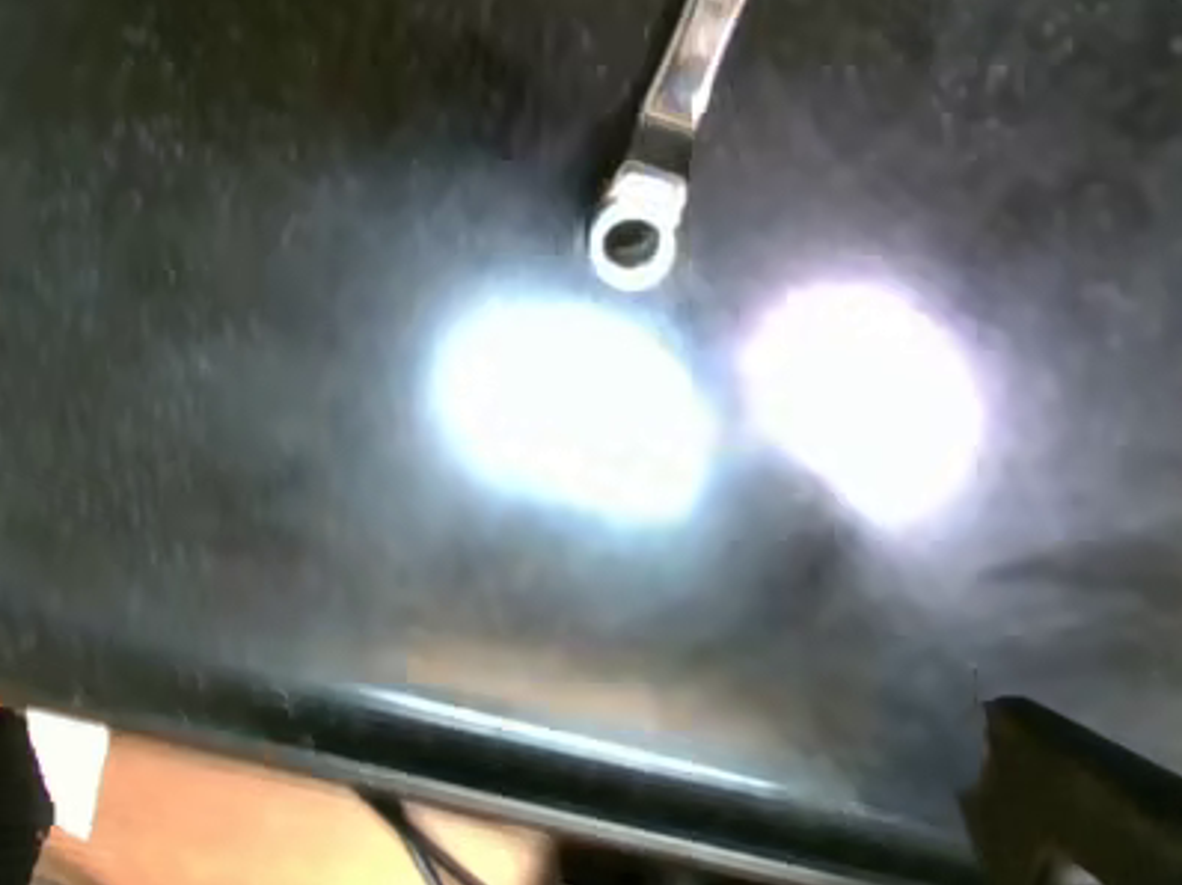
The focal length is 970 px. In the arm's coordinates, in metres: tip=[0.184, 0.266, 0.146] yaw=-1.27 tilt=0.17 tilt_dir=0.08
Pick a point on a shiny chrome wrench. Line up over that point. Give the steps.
Shiny chrome wrench: at (642, 200)
Spot straight below the gripper: (500, 378)
Offset right in the picture: about 0.031 m
Offset up in the picture: about 0.044 m
Picture right, in the arm's axes = (cos(yaw), sin(yaw)) = (cos(-1.27), sin(-1.27)) = (0.296, -0.955)
Picture up, in the arm's axes = (-sin(yaw), cos(yaw)) = (0.955, 0.296)
Move = offset right * picture right + offset up * picture up = 0.031 * (0.296, -0.955) + 0.044 * (0.955, 0.296) = (0.051, -0.017) m
Goal = tip + move = (0.184, 0.266) + (0.051, -0.017) = (0.235, 0.249) m
Distance to move = sqrt(0.051^2 + (-0.017)^2) = 0.054 m
Lined up to begin with (within 0.02 m)? 0.054 >= 0.02, so no
